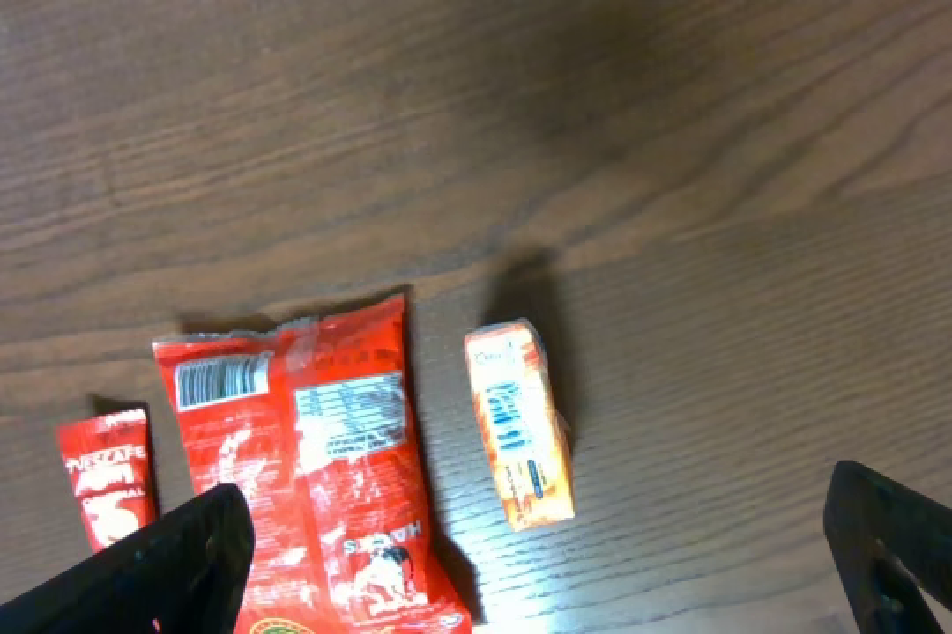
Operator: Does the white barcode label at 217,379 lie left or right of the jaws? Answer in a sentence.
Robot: The white barcode label at 217,379 is positioned to the gripper's left.
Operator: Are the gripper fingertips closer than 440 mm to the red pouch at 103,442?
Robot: Yep
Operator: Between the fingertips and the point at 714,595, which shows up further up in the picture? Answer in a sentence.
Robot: The fingertips are further up in the picture.
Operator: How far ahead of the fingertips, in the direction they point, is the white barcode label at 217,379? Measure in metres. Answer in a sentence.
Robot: For the fingertips to be even with the white barcode label at 217,379, the arm must advance 0.130 m.
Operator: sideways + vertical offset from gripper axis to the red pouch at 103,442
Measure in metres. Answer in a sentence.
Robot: To center the red pouch at 103,442 on the tool axis, the gripper moves 0.193 m to the left and 0.089 m down.
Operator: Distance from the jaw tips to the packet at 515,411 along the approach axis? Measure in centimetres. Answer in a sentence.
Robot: Measured along the approach axis, the fingertips are short of the packet at 515,411 by 10.3 cm.
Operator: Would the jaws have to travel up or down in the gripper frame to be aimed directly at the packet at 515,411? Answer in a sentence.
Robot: In the tool frame, pointing straight at the packet at 515,411 requires the gripper to move down.
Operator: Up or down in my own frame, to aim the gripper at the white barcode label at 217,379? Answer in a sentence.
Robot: In gripper coordinates, pointing straight at the white barcode label at 217,379 requires the gripper to move down.
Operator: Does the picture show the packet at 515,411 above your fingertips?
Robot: Yep.
